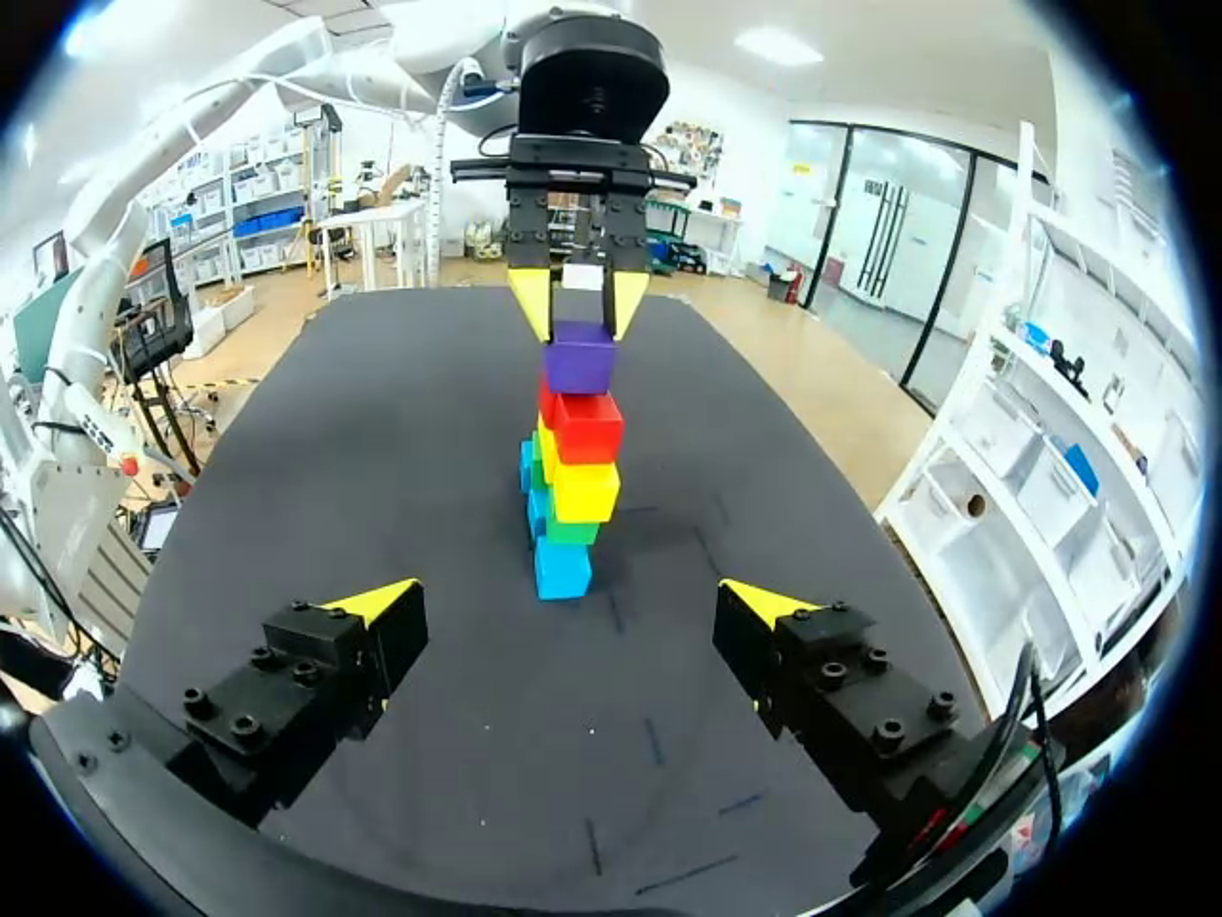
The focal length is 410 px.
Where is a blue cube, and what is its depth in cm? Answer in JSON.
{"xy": [562, 564], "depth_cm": 23.6}
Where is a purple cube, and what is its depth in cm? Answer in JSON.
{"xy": [579, 358], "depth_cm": 19.3}
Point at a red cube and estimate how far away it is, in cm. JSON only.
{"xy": [587, 425], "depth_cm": 20.0}
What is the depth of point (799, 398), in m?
2.164
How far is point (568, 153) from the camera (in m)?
0.172
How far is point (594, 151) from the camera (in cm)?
17.4
